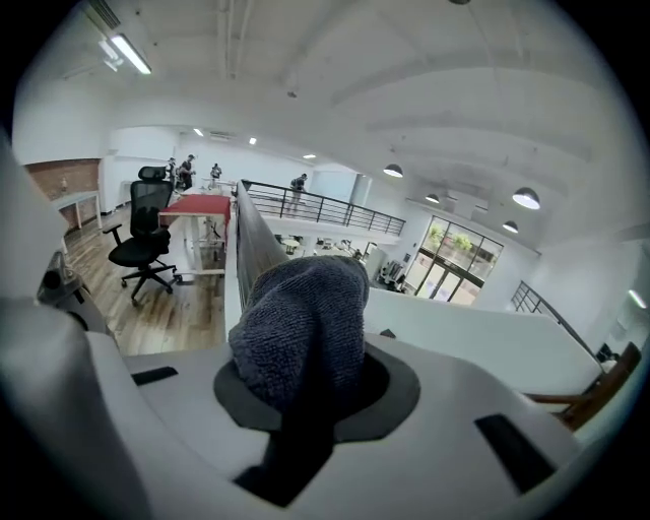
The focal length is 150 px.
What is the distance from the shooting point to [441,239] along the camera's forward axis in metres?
5.935

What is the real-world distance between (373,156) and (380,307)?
503.7 centimetres

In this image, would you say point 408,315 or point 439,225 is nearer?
point 408,315

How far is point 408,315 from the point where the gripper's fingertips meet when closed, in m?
1.749

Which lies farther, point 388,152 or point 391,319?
point 388,152

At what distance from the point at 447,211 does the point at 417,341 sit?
608.5 centimetres

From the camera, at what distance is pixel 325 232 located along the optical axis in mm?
5149

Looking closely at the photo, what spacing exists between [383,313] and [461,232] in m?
6.368

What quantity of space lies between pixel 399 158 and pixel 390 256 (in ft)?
16.382

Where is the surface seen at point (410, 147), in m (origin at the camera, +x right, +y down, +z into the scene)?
(2.493, -3.098, 3.510)

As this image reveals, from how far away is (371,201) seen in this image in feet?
19.870

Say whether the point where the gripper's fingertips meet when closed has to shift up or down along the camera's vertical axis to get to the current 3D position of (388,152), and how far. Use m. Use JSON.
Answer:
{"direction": "up", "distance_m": 3.351}

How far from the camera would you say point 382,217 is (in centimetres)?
656.3

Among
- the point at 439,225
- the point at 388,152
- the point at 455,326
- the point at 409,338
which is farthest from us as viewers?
the point at 439,225

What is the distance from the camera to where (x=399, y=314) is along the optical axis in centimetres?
156.2

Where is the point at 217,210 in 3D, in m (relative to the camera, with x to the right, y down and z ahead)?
(-1.023, -0.437, 1.282)

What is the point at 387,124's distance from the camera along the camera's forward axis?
118.60 inches

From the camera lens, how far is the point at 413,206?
6754mm

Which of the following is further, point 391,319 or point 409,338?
point 391,319

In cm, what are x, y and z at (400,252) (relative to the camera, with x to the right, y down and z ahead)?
(398.3, -18.1, 745.4)

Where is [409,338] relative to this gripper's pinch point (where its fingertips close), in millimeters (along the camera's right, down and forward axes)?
(941, 848, 1314)

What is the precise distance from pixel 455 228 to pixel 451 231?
22.5cm

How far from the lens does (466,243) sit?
16.399ft

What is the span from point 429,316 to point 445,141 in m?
4.057

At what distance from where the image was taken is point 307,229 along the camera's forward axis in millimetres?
4743

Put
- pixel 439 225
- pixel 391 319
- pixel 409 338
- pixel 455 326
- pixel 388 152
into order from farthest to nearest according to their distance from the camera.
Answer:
1. pixel 439 225
2. pixel 388 152
3. pixel 391 319
4. pixel 409 338
5. pixel 455 326
